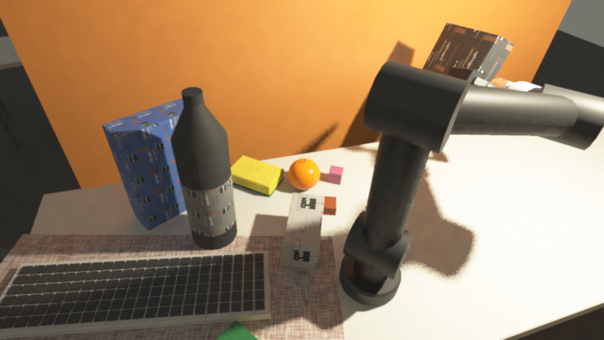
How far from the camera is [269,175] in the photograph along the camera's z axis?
0.801 meters

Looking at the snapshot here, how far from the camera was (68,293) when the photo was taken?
572 mm

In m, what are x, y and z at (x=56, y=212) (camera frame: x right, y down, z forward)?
(-0.511, 0.088, 0.728)

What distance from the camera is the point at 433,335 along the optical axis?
56.4 cm

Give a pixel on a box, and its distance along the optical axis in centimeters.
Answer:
(303, 231), 62.7 centimeters

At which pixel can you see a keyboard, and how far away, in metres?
(135,293), 0.576 metres

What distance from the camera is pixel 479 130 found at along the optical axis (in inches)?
16.73

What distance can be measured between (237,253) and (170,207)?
178mm

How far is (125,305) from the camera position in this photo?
55.9 centimetres

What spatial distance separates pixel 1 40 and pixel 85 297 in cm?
209.9

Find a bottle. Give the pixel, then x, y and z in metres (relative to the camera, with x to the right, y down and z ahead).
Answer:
(204, 173), at (-0.154, 0.005, 0.552)

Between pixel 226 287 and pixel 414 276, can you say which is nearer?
pixel 226 287

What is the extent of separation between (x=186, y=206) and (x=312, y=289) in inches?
10.53

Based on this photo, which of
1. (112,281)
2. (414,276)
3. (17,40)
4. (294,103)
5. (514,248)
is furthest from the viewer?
(294,103)

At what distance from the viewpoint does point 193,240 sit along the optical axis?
684 mm

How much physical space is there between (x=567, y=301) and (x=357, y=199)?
1.389ft

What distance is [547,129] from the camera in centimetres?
49.0

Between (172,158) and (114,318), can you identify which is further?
(172,158)

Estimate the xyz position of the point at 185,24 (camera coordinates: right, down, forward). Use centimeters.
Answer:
(-28.3, -35.4, 85.1)

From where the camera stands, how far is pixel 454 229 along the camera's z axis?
29.27 inches
